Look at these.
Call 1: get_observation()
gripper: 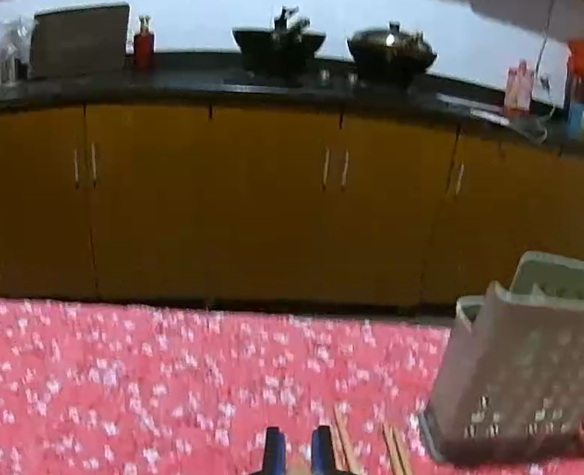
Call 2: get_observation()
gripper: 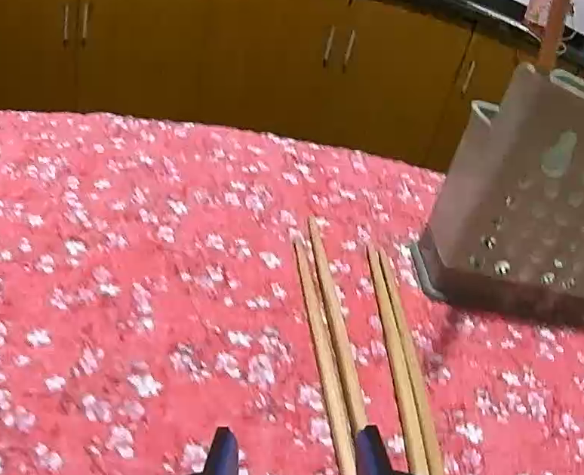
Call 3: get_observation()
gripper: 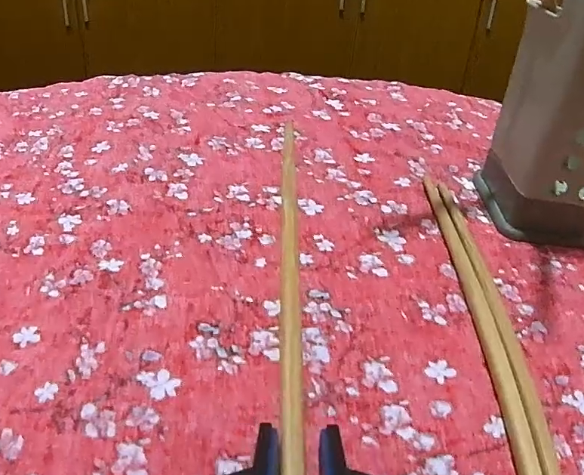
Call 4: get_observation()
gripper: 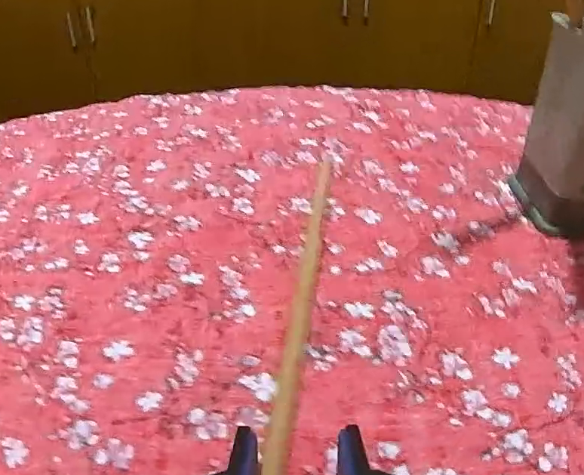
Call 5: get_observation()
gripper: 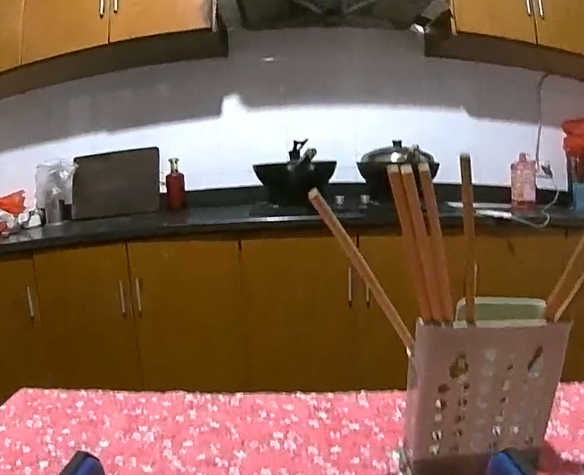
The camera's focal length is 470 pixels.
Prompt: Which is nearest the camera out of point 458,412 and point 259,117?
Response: Point 458,412 is nearer.

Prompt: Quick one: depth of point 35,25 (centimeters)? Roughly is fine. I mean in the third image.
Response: About 112 centimetres from the camera.

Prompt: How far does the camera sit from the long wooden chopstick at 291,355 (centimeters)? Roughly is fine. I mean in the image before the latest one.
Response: Looks like 16 centimetres.

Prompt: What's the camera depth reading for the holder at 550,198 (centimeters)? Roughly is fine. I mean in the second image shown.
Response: Around 22 centimetres.

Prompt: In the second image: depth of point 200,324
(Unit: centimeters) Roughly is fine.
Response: Approximately 21 centimetres.

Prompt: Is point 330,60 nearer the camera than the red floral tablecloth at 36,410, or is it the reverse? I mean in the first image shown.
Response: The red floral tablecloth at 36,410.

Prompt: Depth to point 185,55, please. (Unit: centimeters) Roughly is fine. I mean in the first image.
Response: Around 176 centimetres.

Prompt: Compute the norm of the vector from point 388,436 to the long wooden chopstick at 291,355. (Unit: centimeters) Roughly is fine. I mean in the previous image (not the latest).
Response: About 5 centimetres, straight-line.

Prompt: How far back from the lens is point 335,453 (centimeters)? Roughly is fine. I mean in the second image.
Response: Maybe 17 centimetres.

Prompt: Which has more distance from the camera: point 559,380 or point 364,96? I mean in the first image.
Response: Point 364,96 is the farther one.

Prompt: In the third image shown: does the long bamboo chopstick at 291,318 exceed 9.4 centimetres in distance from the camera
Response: yes

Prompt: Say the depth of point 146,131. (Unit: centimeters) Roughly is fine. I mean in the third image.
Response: Point 146,131 sits about 26 centimetres away.

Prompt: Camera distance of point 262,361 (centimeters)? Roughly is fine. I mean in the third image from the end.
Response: 15 centimetres or so.

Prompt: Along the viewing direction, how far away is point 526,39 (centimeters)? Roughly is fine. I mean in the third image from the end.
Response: Depth: 18 centimetres.

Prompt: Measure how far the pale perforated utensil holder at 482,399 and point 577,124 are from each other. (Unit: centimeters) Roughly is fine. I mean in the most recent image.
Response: roughly 219 centimetres

